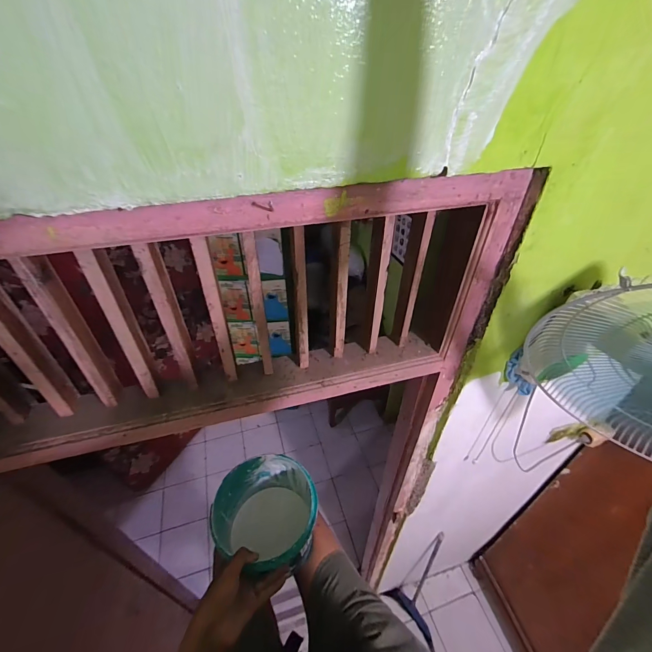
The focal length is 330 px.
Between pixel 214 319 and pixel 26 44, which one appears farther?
pixel 214 319

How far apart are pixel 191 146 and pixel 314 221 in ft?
0.51

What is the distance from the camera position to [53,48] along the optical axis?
24.1cm

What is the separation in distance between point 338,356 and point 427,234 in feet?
0.94

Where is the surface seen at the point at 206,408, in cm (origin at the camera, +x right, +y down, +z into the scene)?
(-21.2, 14.6, 57.9)

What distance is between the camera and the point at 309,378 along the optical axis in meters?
0.62

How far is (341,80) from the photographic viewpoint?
0.984 feet

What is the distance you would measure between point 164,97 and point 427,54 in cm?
24.3

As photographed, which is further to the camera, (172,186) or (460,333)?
(460,333)

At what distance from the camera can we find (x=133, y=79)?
0.864 feet

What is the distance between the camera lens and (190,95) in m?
0.28

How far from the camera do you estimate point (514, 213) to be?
1.570ft

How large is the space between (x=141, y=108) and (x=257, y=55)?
0.11 m

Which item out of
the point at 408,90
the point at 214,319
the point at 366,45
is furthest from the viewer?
the point at 214,319

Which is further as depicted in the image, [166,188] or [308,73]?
[166,188]

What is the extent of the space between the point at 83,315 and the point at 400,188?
1.641ft

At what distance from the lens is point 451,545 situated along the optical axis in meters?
2.16

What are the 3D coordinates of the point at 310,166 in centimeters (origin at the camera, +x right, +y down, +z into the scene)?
(-1.6, -16.6, 34.0)

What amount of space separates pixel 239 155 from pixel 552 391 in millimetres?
607

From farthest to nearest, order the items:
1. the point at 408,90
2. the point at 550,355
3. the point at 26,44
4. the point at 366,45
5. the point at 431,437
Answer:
1. the point at 431,437
2. the point at 550,355
3. the point at 408,90
4. the point at 366,45
5. the point at 26,44

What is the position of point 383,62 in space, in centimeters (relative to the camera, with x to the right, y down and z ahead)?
(5.3, -24.5, 30.4)

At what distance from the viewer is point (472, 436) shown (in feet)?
5.72

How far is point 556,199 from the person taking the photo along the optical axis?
455mm
